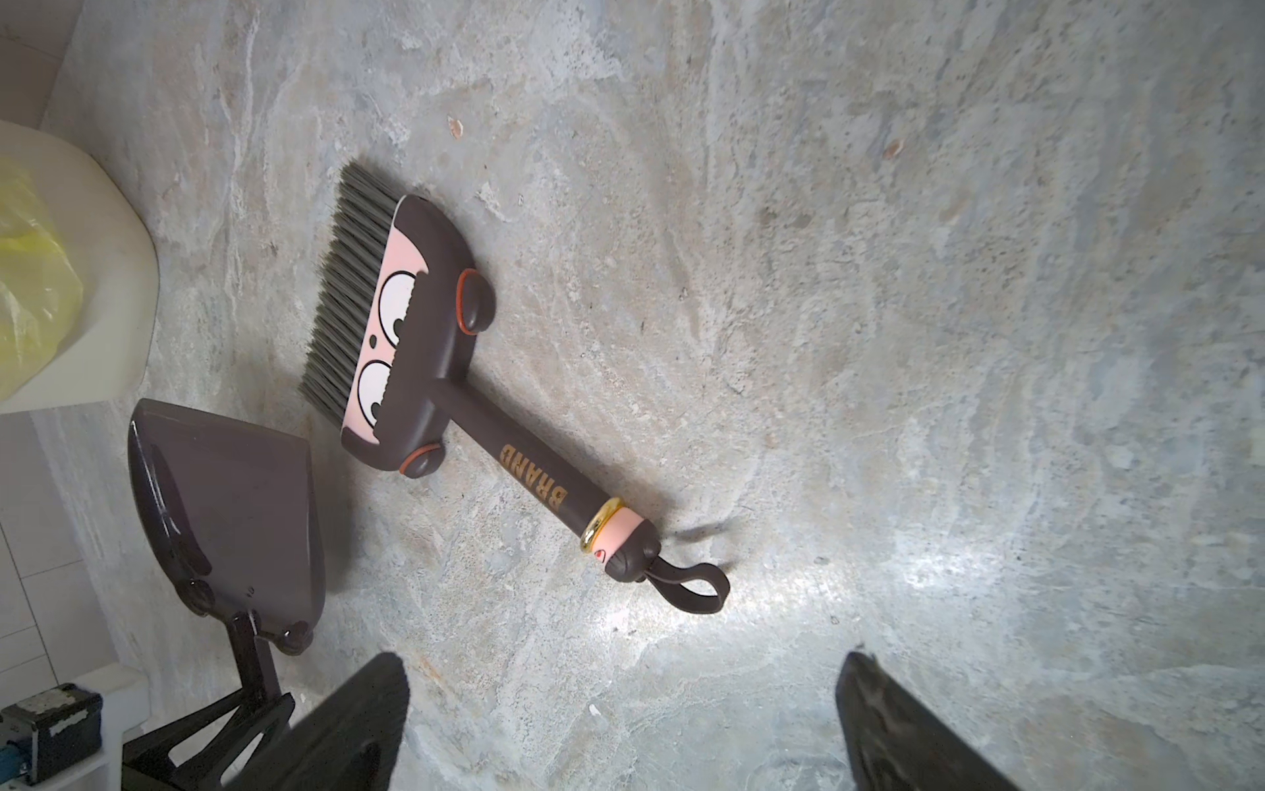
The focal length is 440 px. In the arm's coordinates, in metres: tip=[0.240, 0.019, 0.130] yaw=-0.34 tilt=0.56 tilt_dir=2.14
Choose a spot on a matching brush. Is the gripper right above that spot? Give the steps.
Matching brush: at (406, 308)
Where the gripper would land: (723, 512)
Gap right in the image ≈ -0.173 m
Gap up in the image ≈ 0.091 m
Image right, in the arm's axes = (cos(yaw), sin(yaw)) = (cos(-0.34), sin(-0.34)) = (0.943, -0.333)
Image up, in the arm's axes = (-sin(yaw), cos(yaw)) = (0.333, 0.943)
Move = gap right * image right + gap up * image up = -0.173 * (0.943, -0.333) + 0.091 * (0.333, 0.943) = (-0.133, 0.143) m
Goal = tip + move = (0.240, 0.019) + (-0.133, 0.143) = (0.107, 0.162) m
Distance to move = sqrt((-0.133)^2 + 0.143^2) = 0.195 m
Lined up (within 0.02 m)? 0.195 >= 0.02, so no
